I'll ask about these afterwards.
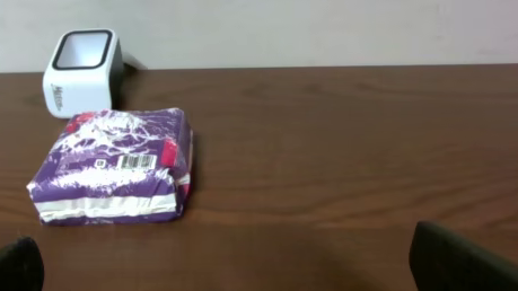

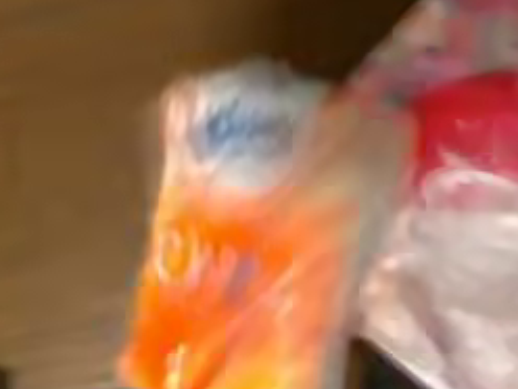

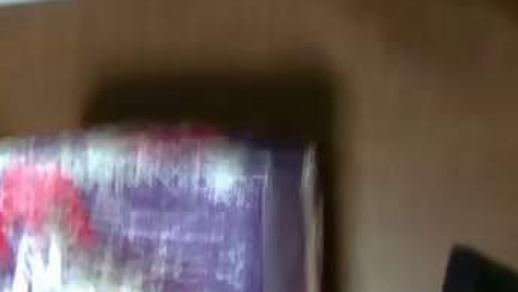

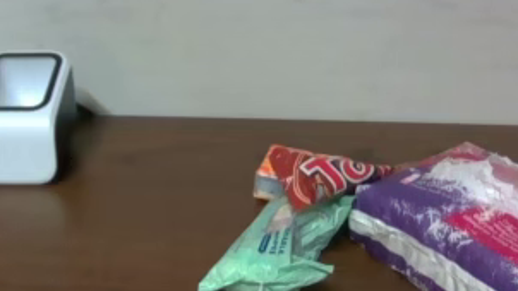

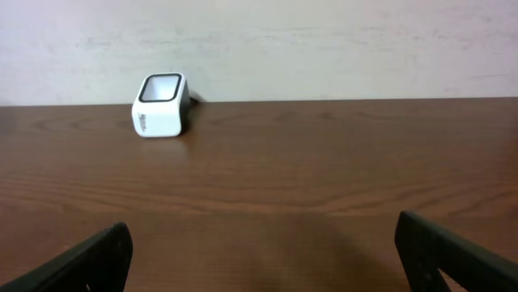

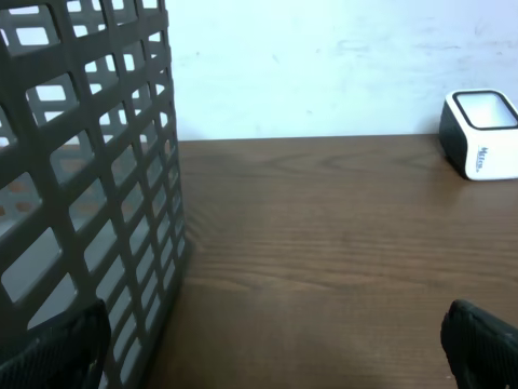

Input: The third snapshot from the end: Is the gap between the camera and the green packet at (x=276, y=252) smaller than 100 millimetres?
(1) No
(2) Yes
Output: (1)
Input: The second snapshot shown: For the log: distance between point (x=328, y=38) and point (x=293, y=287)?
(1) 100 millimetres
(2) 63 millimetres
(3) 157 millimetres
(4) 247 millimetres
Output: (1)
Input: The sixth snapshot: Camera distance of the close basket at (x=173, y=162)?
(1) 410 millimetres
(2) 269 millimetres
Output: (2)
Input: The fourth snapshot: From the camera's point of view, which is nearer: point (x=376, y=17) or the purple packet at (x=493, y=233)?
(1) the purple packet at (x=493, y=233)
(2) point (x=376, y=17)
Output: (1)
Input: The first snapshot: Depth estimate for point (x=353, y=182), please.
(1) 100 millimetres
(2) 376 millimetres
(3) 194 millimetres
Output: (2)
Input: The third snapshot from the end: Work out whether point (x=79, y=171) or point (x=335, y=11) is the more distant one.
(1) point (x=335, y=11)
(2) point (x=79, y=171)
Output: (1)
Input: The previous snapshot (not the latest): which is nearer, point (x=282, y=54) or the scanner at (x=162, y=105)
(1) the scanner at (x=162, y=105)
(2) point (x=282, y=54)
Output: (1)
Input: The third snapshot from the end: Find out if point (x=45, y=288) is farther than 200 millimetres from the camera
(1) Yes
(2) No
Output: (1)
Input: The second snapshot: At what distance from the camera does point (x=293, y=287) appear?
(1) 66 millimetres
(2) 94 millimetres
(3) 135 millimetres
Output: (3)
